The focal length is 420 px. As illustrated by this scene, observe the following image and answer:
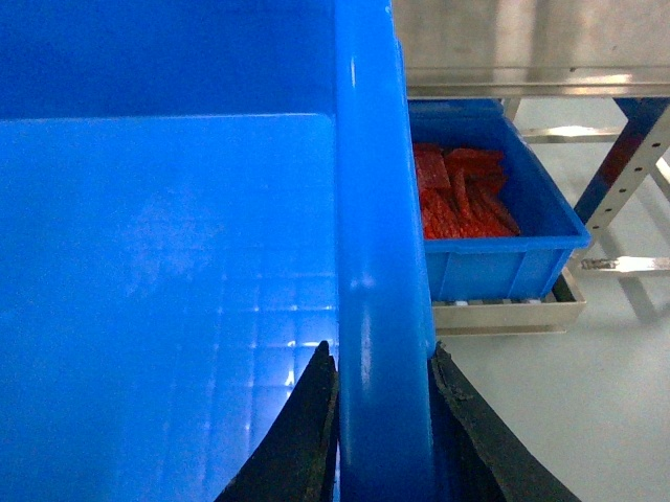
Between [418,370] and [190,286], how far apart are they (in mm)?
201

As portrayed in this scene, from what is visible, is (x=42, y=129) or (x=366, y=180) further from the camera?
(x=42, y=129)

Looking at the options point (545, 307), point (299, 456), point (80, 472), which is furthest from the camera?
point (545, 307)

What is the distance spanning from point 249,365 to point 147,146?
172mm

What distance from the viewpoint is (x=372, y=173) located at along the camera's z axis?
93 millimetres

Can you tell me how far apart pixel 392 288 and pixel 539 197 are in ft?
2.87

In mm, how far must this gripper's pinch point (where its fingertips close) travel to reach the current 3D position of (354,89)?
65

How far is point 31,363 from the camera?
9.19 inches

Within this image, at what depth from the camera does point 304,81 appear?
0.27m

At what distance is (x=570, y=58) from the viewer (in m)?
0.46

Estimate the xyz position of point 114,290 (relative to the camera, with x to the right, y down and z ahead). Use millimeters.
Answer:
(-138, 19, 252)

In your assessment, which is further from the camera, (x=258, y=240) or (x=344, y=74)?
(x=258, y=240)

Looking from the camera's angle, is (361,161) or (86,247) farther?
(86,247)

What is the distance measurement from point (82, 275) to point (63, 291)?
14 millimetres

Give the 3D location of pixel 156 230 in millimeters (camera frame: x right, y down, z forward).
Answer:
(-119, -18, 266)

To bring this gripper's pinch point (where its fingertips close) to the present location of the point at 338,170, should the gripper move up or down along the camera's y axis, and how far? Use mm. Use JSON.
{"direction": "up", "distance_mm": 43}

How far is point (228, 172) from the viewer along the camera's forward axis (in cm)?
28.3

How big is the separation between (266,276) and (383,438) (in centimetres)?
19.1

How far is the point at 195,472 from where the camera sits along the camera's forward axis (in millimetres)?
209

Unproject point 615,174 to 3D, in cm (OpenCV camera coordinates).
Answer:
(49.3, -15.4, 75.6)

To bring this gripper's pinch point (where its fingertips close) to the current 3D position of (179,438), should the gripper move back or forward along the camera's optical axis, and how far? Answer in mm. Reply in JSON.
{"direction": "forward", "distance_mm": 112}

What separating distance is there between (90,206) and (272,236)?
4.86 inches

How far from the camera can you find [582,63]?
0.46m

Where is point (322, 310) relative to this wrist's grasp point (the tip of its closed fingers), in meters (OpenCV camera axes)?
(-0.021, 0.007, 0.143)

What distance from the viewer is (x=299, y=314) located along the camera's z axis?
0.797 feet

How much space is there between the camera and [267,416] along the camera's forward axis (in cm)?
21.7

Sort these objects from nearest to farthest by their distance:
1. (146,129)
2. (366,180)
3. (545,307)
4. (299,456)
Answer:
(299,456), (366,180), (146,129), (545,307)
